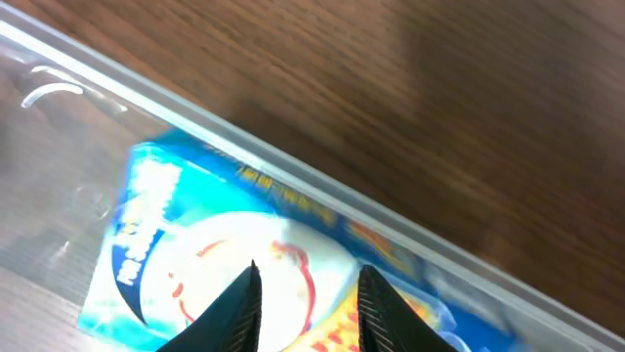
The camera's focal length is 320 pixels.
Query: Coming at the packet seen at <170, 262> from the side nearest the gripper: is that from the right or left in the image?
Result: Right.
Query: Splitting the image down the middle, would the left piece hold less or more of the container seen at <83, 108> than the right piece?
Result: More.
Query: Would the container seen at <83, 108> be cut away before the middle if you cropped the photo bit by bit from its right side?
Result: No.
